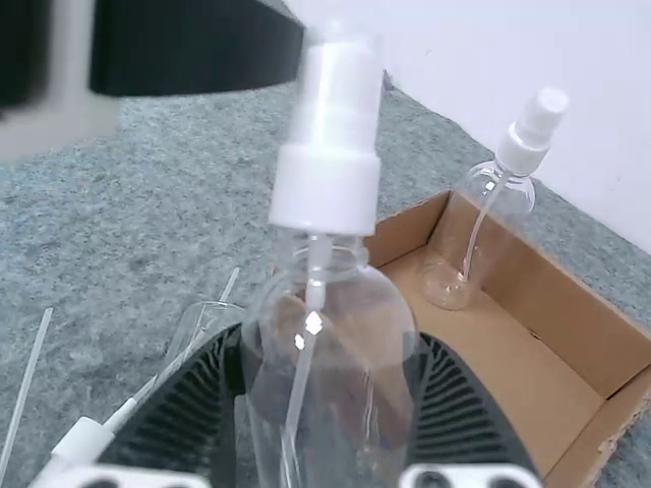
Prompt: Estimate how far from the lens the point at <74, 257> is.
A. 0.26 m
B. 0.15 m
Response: A

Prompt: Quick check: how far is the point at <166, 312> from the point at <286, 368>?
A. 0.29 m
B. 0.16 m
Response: B

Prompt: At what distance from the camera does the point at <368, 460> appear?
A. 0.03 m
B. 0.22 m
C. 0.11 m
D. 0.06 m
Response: C

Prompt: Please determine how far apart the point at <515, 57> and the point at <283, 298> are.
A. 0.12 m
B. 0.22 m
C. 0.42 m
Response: C

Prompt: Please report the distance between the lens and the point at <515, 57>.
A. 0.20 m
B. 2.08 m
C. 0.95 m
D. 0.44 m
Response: D

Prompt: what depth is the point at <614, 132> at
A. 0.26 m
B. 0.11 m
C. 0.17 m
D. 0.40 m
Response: D

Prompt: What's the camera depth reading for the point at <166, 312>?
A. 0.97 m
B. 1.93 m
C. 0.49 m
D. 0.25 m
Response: D

